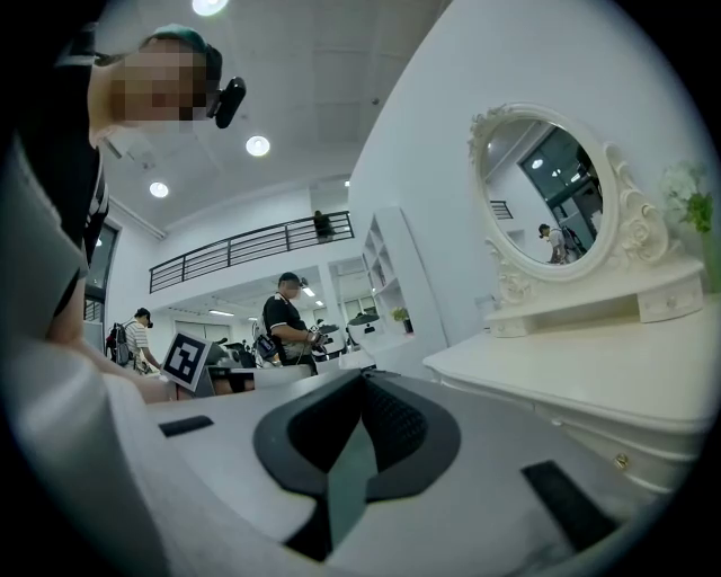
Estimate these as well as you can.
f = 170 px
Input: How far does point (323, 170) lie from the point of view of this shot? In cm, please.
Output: The camera sees point (323, 170) at a depth of 431 centimeters.
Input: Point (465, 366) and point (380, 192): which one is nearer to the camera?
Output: Comparing point (465, 366) and point (380, 192), the smaller distance from the camera belongs to point (465, 366).
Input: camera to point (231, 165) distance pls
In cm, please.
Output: In this image, the depth of point (231, 165) is roughly 337 centimeters.
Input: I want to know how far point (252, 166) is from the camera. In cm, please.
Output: The camera is separated from point (252, 166) by 362 centimeters.
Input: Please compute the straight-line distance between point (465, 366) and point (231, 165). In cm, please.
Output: distance from point (465, 366) to point (231, 165) is roughly 599 centimeters
